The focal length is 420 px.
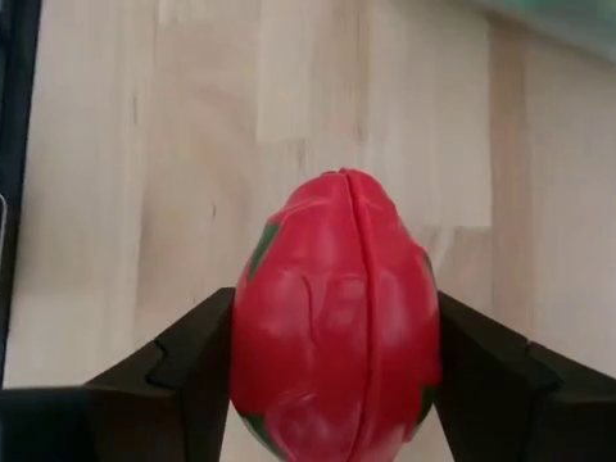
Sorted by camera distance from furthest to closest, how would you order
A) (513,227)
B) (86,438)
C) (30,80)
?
(30,80) > (513,227) > (86,438)

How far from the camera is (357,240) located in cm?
8.2

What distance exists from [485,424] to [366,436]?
0.071ft

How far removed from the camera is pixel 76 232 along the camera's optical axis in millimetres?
168

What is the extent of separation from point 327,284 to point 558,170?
0.12 meters

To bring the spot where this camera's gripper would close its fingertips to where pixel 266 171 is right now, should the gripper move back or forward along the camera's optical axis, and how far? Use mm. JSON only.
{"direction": "forward", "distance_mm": 54}

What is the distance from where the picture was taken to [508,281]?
0.490 ft

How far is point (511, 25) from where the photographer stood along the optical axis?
0.523 feet

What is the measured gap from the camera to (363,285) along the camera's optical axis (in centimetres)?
7.7

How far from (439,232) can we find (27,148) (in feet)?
0.57

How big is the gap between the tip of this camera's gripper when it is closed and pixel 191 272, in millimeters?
74

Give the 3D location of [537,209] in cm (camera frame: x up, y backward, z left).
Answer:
(0.8, -15.1, -8.3)

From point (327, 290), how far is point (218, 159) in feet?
0.35

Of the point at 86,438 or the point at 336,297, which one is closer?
the point at 86,438

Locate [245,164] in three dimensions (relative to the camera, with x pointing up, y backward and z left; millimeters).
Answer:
(26, -165, 25)

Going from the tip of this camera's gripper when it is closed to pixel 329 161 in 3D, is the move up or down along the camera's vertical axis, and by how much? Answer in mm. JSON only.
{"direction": "up", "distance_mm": 46}

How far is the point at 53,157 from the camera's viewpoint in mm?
173

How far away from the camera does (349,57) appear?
165 millimetres

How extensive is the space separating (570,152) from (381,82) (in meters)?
0.07

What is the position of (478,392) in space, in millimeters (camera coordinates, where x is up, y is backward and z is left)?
(-30, -77, -32)

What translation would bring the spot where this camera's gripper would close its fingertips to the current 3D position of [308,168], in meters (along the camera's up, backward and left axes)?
(0.043, -0.052, 0.007)

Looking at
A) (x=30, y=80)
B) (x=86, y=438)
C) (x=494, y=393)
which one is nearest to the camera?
(x=86, y=438)

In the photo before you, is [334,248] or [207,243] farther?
[207,243]

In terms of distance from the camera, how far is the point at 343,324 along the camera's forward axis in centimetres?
7.5

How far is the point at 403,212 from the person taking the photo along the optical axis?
156mm

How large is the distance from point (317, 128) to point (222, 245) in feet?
0.19
